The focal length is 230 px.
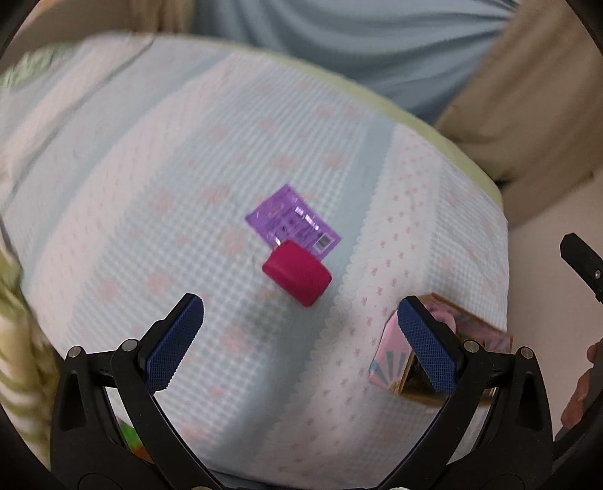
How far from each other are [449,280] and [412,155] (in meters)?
0.38

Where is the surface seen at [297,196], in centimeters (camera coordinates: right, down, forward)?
(-0.8, -8.3, 46.0)

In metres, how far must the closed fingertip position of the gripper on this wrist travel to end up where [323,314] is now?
0.26

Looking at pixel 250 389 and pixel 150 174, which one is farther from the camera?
pixel 150 174

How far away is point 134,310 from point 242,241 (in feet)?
0.76

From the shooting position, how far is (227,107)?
54.8 cm

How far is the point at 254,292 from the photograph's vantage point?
36.3cm

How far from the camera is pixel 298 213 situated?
0.44 m

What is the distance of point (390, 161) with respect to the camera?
1.870 ft

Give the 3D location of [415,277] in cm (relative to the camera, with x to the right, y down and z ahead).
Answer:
(23.8, 8.2, 43.4)

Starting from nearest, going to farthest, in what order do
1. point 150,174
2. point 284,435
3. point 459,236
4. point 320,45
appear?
point 284,435, point 150,174, point 459,236, point 320,45

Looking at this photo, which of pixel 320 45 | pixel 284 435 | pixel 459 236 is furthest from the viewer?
pixel 320 45

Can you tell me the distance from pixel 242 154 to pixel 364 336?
17.56 inches

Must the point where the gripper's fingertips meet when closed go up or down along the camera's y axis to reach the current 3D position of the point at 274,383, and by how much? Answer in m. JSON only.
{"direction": "down", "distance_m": 0.191}

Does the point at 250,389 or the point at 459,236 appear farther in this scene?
the point at 459,236

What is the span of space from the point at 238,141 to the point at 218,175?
0.375 feet

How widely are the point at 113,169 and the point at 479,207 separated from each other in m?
1.06

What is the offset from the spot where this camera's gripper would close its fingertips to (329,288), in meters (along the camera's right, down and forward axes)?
(0.048, 0.053, 0.261)

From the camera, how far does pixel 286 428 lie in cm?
27.0

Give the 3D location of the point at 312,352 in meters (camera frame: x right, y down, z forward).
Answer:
(0.019, 0.183, 0.339)

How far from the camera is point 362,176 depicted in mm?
522

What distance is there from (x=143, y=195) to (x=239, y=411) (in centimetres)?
43.8

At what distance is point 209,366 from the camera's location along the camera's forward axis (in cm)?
29.4

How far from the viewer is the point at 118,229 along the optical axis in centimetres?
34.9

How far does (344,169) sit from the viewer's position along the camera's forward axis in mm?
520

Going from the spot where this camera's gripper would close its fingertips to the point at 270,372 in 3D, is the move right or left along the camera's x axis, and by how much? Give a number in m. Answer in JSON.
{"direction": "left", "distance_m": 0.048}

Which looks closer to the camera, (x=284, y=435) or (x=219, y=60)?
(x=284, y=435)
